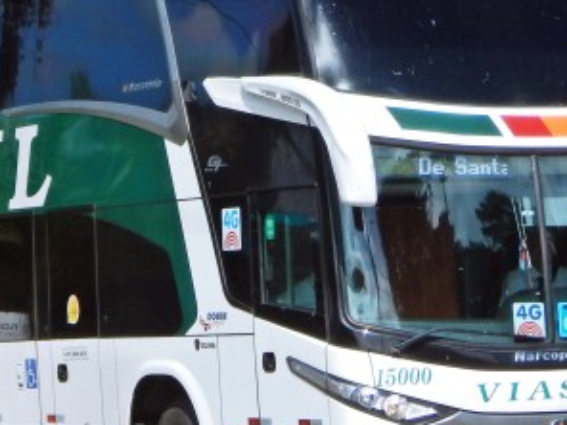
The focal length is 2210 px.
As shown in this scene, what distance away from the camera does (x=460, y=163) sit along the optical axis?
42.2ft

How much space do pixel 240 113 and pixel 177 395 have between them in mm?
2039

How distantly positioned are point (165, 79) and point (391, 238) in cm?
221

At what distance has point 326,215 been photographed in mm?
12726

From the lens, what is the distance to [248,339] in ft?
44.0

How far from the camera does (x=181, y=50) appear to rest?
13978 millimetres

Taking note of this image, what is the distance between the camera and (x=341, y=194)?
12053mm

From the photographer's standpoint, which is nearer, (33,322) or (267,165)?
(267,165)

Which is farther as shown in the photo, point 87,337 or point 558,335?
point 87,337

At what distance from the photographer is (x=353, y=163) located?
12.0 m

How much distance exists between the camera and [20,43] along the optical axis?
16.0m

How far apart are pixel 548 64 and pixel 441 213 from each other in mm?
1268

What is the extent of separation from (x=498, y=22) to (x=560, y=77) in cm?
50

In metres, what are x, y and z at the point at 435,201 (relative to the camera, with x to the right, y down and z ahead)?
(0.88, -0.06, 12.80)

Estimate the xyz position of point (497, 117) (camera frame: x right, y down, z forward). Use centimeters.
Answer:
(125, -56, 1299)

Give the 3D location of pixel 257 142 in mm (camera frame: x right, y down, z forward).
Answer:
(-155, -420, 13300)

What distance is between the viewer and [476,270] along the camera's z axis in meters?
12.8

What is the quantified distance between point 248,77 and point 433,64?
1.13 meters

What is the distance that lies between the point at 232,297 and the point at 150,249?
41.6 inches

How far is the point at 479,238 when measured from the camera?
12.8 metres
